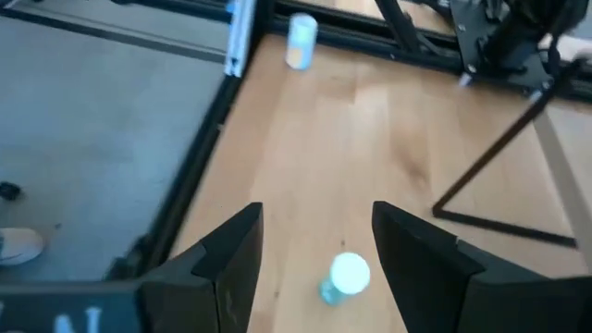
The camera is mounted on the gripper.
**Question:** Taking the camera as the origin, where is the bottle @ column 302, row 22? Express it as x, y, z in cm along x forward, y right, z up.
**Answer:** 36.3, 0.9, 17.4

